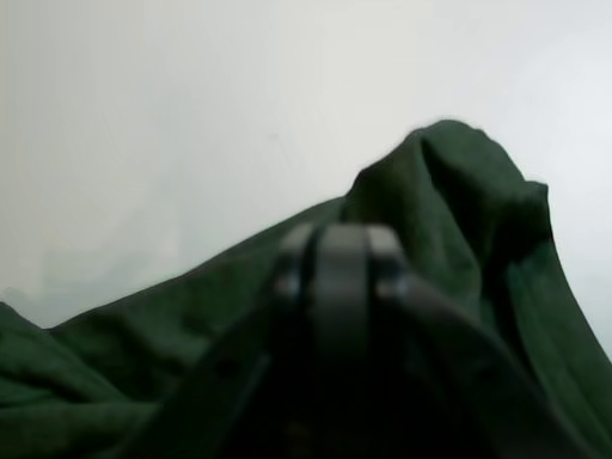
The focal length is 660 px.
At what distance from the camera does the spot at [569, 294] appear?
The spot at [569, 294] sits about 249 millimetres away.
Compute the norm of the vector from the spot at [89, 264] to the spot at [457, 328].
It comes to 222 millimetres.
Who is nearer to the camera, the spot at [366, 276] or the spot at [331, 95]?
The spot at [366, 276].
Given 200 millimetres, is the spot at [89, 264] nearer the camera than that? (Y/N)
N
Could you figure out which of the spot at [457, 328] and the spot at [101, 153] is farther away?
The spot at [101, 153].
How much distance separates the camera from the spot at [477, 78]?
306 millimetres, roughly.
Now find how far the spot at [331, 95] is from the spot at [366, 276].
About 220 millimetres, straight-line.
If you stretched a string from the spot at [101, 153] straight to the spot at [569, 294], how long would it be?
It's about 210 millimetres.
